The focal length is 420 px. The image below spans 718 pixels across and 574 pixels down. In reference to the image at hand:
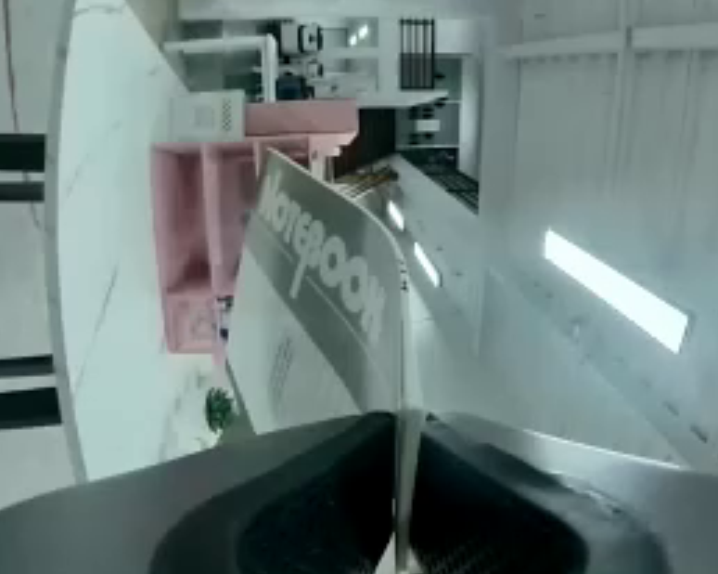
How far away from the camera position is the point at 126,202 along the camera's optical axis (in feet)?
1.568

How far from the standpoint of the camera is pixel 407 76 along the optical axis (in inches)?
187.04

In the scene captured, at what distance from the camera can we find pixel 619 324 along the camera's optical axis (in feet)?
8.069

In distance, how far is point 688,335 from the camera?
4.966 feet

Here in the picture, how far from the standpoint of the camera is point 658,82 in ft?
5.886

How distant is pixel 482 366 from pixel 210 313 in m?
4.179

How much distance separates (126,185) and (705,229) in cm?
236.3

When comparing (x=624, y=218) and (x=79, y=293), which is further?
(x=624, y=218)

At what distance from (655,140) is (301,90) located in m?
2.333

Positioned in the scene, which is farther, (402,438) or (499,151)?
(499,151)

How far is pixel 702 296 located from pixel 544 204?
1.635 m

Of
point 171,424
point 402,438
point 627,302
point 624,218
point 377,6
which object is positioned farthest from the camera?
point 377,6

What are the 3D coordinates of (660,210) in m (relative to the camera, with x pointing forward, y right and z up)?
(1.976, 1.677, 0.371)

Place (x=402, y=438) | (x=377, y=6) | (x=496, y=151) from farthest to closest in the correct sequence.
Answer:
(x=496, y=151)
(x=377, y=6)
(x=402, y=438)

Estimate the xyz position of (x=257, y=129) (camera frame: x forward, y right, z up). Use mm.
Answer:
(662, -174, 259)

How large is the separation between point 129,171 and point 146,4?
97.53 inches

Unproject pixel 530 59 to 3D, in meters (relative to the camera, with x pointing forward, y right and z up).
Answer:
(2.990, 1.433, 1.869)

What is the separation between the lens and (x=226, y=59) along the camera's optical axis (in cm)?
295.9

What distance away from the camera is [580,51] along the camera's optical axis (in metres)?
2.216

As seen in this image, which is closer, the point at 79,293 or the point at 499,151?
the point at 79,293

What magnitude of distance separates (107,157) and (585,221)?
9.749ft

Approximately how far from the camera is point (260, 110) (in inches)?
25.84

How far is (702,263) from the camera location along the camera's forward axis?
1749mm
